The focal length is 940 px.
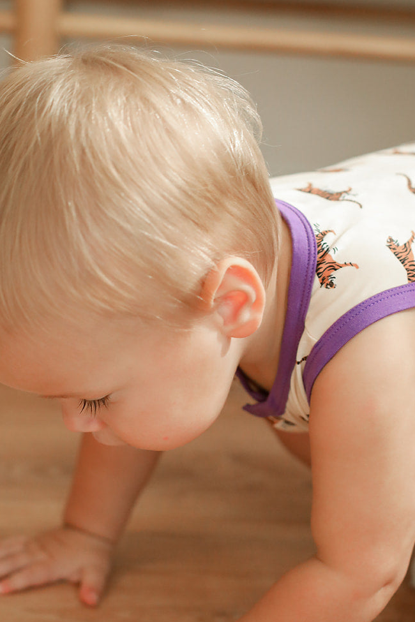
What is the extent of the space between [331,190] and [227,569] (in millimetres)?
276

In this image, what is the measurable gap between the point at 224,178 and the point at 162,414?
0.12 m

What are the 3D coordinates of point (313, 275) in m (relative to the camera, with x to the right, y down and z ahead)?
(0.06, -0.02, 0.54)

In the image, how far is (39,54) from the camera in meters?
1.01

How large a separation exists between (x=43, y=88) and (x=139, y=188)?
0.07 metres

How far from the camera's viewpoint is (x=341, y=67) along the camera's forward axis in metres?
1.49

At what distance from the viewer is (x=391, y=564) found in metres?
0.52

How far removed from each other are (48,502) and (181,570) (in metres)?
0.13

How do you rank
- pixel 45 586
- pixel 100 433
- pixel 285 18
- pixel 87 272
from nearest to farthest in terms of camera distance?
pixel 87 272
pixel 100 433
pixel 45 586
pixel 285 18

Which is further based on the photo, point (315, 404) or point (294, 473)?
point (294, 473)

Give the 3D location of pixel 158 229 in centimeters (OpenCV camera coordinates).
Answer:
(-2, -4, 43)

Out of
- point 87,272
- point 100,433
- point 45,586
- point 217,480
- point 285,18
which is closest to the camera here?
point 87,272

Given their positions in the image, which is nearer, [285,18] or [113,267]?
[113,267]

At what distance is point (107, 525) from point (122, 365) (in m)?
0.25

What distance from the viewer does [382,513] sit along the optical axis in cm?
50

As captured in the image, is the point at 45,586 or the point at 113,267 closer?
the point at 113,267

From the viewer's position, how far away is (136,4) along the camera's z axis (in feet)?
4.59

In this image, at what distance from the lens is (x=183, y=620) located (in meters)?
0.62

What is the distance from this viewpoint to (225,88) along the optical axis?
1.66ft

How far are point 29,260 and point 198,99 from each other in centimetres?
12

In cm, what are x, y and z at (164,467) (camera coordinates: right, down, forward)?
(-4, 13, 81)

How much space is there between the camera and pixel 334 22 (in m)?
1.45

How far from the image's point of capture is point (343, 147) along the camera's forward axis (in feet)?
5.01
